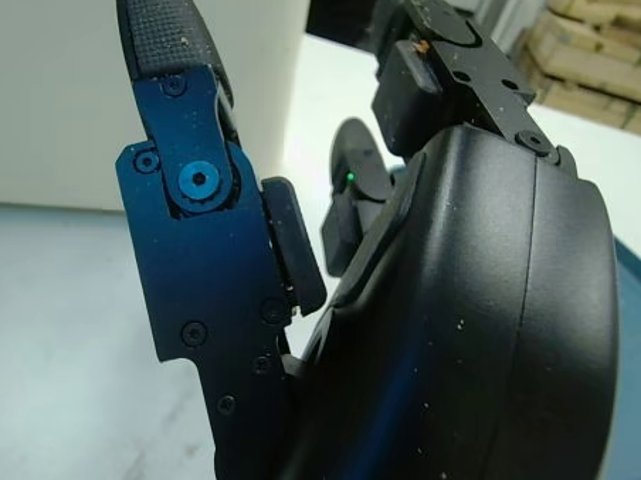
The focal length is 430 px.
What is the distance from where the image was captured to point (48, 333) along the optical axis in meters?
0.18

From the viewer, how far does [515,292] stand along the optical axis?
5.9 centimetres

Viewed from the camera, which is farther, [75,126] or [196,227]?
[75,126]

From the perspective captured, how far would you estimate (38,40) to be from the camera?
178mm

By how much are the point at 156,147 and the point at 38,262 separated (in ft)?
0.59

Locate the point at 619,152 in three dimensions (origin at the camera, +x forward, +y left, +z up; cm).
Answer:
(51.3, -36.0, 10.6)

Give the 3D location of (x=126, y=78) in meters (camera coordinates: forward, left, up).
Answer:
(0.195, 0.091, 0.076)

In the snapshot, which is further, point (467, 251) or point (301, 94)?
point (301, 94)

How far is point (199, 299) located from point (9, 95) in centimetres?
19.0

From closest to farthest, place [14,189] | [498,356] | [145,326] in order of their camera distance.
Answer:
[498,356], [145,326], [14,189]

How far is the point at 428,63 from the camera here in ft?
0.32

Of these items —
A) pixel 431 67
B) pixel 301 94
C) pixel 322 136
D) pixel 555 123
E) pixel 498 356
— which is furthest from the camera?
pixel 555 123

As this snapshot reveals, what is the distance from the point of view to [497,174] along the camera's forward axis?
0.07m

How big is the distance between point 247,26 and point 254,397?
0.510ft

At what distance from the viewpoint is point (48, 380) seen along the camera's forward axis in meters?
0.17

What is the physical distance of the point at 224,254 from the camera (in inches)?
2.74

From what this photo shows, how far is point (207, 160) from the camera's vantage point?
7.0cm

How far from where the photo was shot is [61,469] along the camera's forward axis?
148mm

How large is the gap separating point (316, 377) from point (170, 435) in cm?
12.4

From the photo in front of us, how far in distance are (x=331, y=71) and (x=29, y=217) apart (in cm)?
33.4

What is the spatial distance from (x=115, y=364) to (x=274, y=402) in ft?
0.46

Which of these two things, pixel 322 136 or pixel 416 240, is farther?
pixel 322 136

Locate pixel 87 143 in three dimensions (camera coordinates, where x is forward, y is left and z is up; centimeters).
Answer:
(21.3, 11.9, 4.9)
